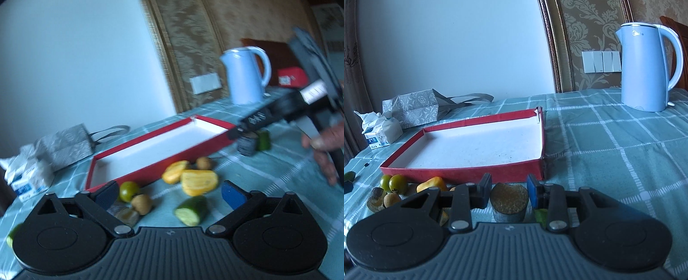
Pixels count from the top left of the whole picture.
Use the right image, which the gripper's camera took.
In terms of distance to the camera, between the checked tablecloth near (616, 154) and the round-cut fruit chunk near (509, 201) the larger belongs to the checked tablecloth.
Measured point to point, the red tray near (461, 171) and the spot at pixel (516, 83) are 60.9 cm apart.
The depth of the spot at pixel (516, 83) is 73.3 cm.
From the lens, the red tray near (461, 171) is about 21.0 cm away.
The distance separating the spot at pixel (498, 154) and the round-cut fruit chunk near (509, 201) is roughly 17.3 cm.
